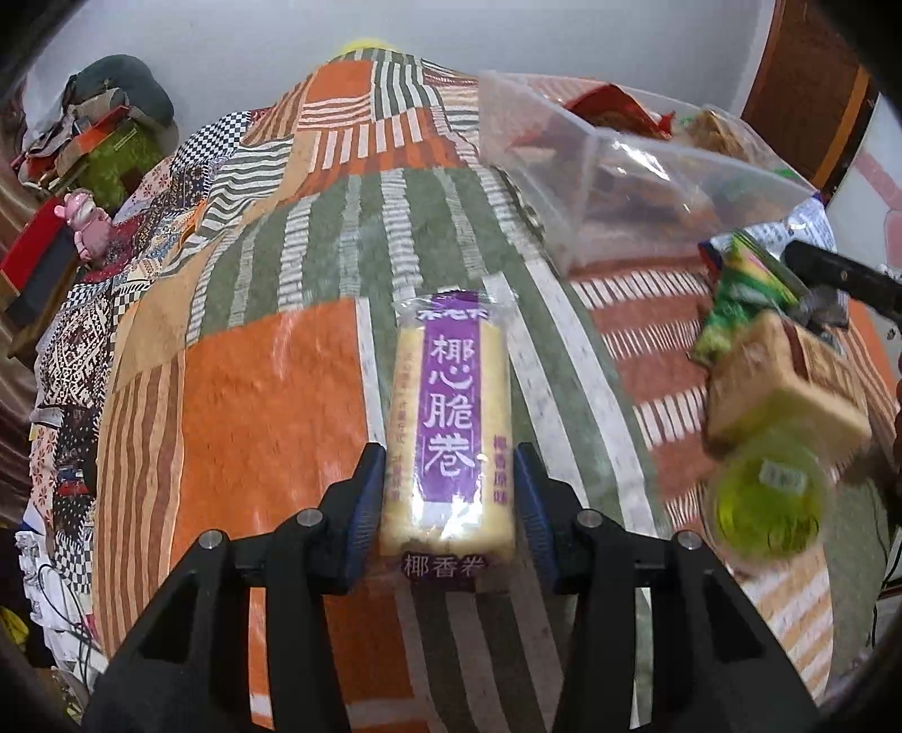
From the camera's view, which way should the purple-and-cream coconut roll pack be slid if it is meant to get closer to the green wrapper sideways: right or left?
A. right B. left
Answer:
A.
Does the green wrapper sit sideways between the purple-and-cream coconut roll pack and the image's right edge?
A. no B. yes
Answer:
B.
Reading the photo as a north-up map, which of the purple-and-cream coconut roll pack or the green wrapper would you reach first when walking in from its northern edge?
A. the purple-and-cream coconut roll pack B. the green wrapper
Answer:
B.
